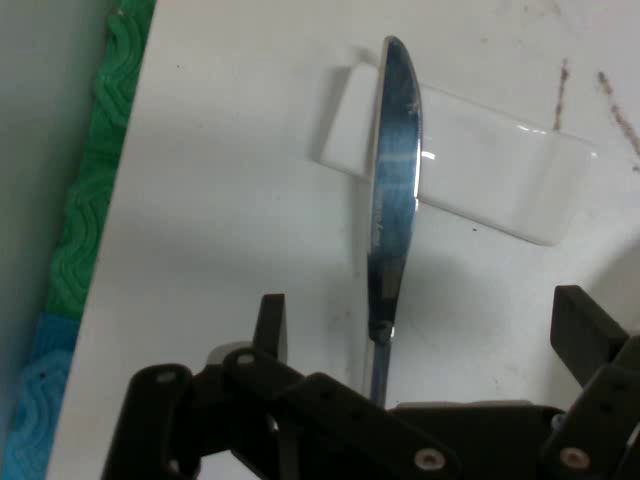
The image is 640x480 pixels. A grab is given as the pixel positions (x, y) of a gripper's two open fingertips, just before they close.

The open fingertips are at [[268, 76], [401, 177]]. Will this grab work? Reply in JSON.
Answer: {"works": false, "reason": "finger_hits_object"}

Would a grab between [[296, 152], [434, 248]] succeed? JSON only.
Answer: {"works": true}

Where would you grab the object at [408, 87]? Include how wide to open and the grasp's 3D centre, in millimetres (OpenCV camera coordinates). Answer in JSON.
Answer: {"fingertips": [[280, 142], [461, 250]], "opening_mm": 90, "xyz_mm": [21, -18, 256]}

